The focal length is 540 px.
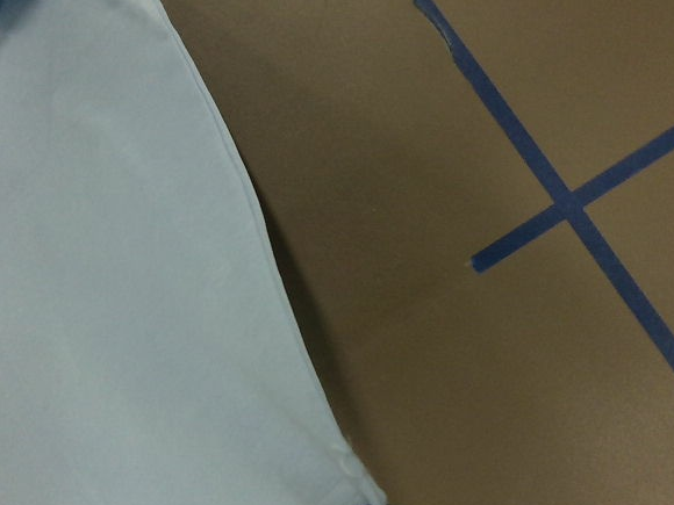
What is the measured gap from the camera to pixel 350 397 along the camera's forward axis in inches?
11.51

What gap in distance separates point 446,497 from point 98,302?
0.221 meters

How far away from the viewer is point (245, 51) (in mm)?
317

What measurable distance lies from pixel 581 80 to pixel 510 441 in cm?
19.4

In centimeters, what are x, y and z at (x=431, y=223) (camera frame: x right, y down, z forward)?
(5.2, -1.6, 29.3)

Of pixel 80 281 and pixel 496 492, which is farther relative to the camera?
pixel 80 281

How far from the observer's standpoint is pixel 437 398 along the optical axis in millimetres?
286

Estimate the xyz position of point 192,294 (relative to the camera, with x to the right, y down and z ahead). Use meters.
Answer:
(-0.081, 0.023, 0.300)

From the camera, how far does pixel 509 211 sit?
28.7 centimetres

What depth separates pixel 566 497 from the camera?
0.894ft

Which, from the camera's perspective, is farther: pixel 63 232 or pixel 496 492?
pixel 63 232

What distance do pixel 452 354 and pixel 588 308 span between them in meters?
0.073

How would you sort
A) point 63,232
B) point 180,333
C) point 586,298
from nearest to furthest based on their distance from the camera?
point 586,298
point 180,333
point 63,232

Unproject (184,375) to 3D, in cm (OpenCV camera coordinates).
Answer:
(-8.3, 6.7, 29.4)

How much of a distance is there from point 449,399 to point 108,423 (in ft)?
0.623

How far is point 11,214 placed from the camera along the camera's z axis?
325 millimetres

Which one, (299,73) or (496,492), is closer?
(496,492)

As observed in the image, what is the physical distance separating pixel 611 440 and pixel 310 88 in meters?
0.247

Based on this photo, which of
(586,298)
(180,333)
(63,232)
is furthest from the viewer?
(63,232)

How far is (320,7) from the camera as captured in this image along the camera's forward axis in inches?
12.29

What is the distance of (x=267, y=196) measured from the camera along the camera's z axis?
30.9 cm

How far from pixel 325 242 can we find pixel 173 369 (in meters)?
0.110

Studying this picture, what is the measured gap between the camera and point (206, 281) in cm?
30.0
